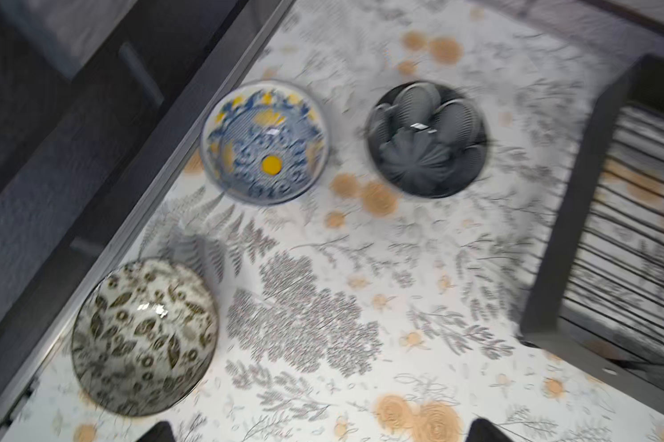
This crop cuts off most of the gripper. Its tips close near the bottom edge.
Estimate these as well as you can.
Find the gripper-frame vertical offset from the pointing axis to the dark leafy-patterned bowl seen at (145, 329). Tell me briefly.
Move 9.3 cm down.
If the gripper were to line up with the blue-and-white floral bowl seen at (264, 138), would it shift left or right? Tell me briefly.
I'm going with left.
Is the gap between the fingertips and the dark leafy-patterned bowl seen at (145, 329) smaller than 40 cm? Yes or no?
yes
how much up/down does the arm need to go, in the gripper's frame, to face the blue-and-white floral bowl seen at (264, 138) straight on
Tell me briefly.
It's 5.4 cm up.
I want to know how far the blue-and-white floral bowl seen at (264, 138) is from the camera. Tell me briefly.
Its depth is about 32.7 cm.
